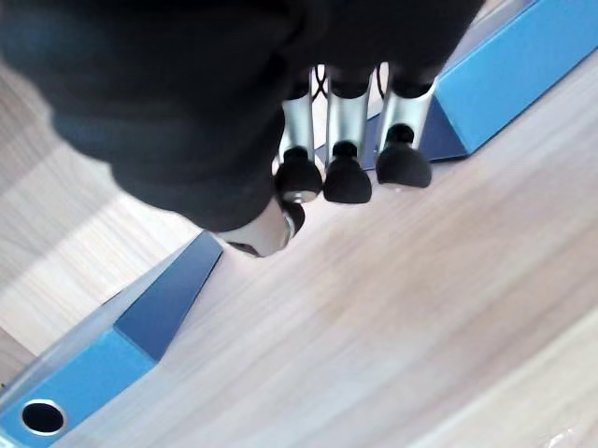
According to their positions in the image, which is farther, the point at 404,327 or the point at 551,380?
the point at 404,327

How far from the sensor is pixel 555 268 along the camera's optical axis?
0.305 feet

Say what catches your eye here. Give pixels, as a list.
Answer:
- blue folder (83, 373)

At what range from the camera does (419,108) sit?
0.380 feet

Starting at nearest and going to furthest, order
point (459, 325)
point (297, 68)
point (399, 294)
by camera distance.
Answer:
1. point (297, 68)
2. point (459, 325)
3. point (399, 294)

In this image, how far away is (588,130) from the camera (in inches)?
5.38

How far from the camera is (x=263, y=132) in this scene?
68 mm

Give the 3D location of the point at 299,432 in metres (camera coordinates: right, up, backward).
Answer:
(0.005, -0.070, -0.106)

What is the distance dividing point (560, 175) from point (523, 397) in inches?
4.12

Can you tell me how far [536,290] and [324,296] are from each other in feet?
0.313

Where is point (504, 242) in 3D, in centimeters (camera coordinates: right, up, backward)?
(8.5, -0.1, -11.6)

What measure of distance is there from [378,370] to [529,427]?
4.6 cm

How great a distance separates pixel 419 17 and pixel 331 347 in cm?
11.8

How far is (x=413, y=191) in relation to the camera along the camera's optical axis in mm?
193

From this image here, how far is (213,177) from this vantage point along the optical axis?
6.7 centimetres

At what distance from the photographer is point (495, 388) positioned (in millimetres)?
76

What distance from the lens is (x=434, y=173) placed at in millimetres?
189

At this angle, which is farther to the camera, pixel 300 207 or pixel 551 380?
pixel 300 207
